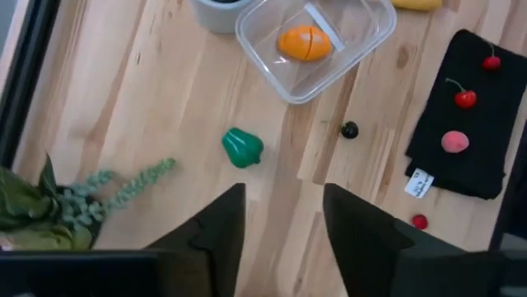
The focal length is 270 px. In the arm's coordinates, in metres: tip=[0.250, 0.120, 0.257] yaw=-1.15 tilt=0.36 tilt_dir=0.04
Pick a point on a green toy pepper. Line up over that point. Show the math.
Green toy pepper: pixel (242, 143)
Going straight down, the gripper lands at: (248, 162)
Offset right in the image ≈ -0.007 m
Offset up in the image ≈ 0.024 m
Image right, in the arm's axes = (cos(yaw), sin(yaw)) = (cos(-1.15), sin(-1.15)) = (0.408, -0.913)
Image up, in the arm's axes = (-sin(yaw), cos(yaw)) = (0.913, 0.408)
Move = offset right × image right + offset up × image up = -0.007 × (0.408, -0.913) + 0.024 × (0.913, 0.408) = (0.019, 0.016) m
Target = tip + move = (0.250, 0.120) + (0.019, 0.016) = (0.269, 0.136) m
Length of the move = √(0.019² + 0.016²) = 0.025 m
Lined up before the move (within 0.02 m)? 0.025 ≥ 0.02, so no
